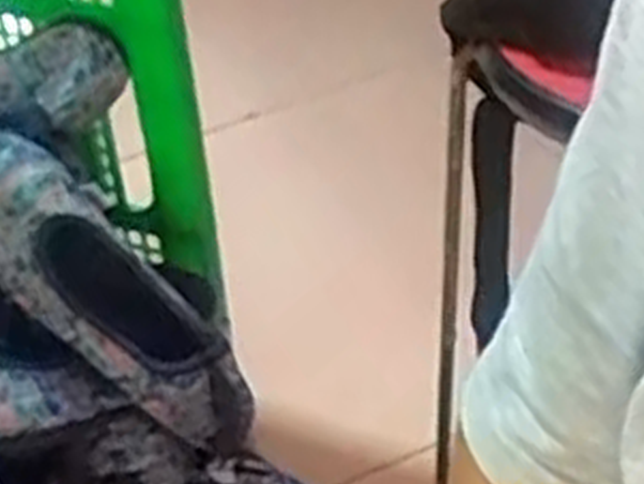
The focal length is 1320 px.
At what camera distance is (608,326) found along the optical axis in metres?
0.374

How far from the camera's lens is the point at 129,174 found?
38.48 inches

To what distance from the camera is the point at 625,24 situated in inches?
14.16

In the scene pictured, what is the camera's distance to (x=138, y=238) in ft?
3.336

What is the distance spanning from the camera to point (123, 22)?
897 millimetres

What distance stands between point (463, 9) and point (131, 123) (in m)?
0.301

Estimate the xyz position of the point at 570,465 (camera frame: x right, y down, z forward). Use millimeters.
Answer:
(77, 69, 408)

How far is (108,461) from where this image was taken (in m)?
0.878

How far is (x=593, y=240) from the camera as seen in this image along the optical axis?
1.225 feet

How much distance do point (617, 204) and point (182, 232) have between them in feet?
2.139

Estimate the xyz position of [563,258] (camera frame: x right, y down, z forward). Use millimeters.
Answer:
(70, 5, 390)

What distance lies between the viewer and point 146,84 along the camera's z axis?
91.7 centimetres

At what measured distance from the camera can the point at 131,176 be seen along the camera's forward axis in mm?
979

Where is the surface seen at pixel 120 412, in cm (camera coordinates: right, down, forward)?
(-13.5, 11.4, 87.3)
